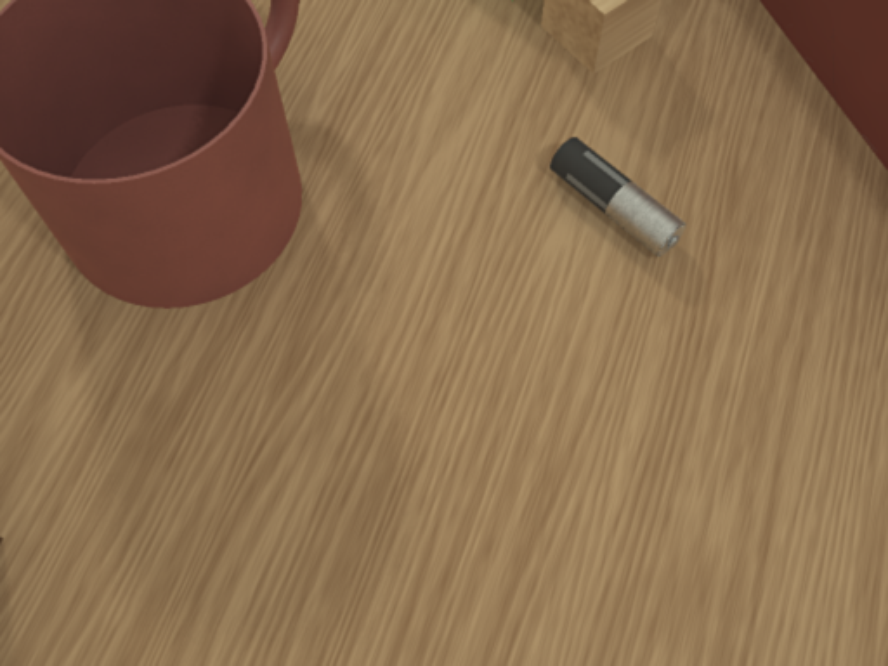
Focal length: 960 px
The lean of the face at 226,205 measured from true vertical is 0°.
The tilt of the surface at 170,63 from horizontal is 90°.
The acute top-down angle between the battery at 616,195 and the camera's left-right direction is 46°.
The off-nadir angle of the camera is 26°.
